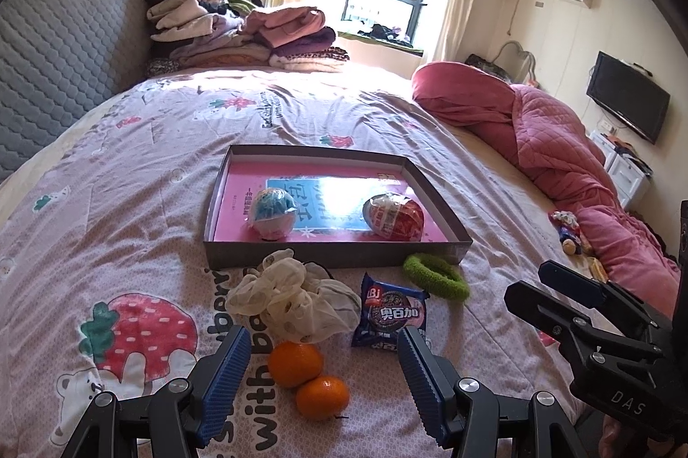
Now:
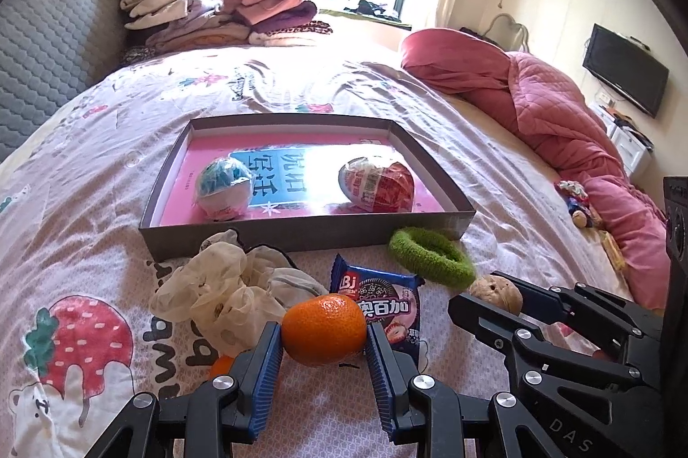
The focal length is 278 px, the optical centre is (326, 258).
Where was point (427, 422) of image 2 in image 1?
on the gripper
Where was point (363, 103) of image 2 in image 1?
[379, 137]
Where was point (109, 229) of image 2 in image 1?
[162, 238]
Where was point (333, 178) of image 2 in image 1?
[356, 208]
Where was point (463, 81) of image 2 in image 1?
[470, 114]
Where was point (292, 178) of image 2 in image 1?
[323, 207]
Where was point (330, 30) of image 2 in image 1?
[346, 57]
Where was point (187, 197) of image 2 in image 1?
[236, 217]
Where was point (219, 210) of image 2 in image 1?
[272, 232]
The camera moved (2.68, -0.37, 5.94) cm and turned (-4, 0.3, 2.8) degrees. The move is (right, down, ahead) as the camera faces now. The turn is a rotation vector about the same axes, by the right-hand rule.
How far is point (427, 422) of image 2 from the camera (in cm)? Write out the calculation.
Same point in image 1: it moves with the camera, so can't triangulate
Depth ≈ 5.9 cm
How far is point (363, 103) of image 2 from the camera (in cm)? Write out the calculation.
Same point in image 1: (379, 137)
Lens distortion: too large to triangulate
Depth ≈ 49.1 cm
